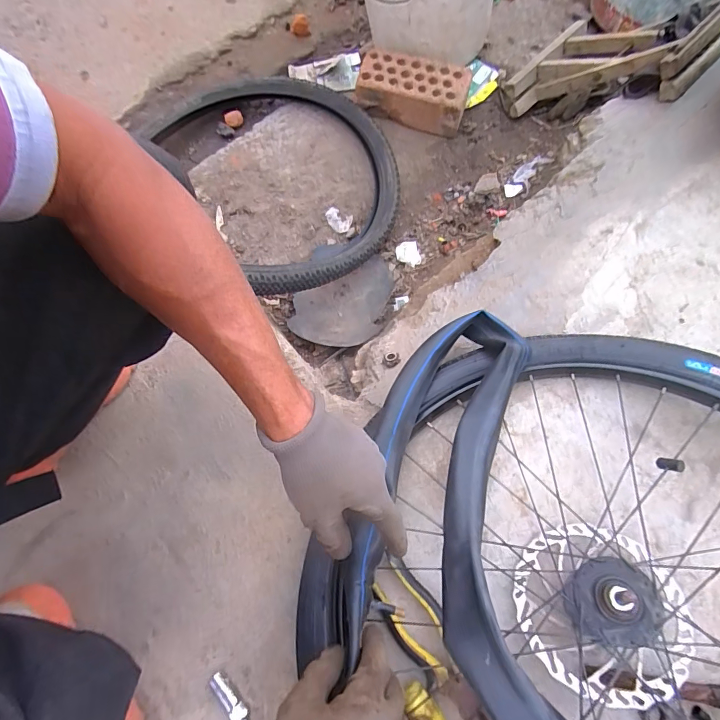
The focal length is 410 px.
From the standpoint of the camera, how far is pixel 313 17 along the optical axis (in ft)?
3.296

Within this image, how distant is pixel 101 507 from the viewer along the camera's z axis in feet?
1.784

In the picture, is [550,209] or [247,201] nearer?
[550,209]

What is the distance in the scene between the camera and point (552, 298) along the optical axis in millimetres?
569

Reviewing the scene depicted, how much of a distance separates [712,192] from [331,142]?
27.54 inches

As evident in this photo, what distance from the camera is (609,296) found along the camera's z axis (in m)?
0.545

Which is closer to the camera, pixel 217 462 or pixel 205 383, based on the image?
pixel 217 462

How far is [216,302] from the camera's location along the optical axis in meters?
0.297

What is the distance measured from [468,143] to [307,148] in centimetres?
35.7

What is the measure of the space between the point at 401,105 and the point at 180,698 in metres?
1.028

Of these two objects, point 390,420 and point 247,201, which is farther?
point 247,201

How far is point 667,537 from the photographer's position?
1.450 ft

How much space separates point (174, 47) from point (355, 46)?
433 mm

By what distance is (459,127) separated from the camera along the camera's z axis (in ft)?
2.951

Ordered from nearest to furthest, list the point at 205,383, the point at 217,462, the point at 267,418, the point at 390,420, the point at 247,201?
the point at 267,418
the point at 390,420
the point at 217,462
the point at 205,383
the point at 247,201

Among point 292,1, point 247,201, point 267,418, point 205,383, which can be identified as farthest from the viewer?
point 292,1

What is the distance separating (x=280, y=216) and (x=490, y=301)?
489 millimetres

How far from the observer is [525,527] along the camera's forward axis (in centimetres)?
46.0

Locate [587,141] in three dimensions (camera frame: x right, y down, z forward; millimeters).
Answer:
(395, -380, 708)

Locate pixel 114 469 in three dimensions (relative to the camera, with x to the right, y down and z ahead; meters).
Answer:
(-0.343, 0.153, 0.570)

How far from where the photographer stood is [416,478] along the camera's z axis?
494mm

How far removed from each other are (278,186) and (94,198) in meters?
0.688

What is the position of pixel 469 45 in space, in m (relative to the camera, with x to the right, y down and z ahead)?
(0.230, -0.662, 0.859)
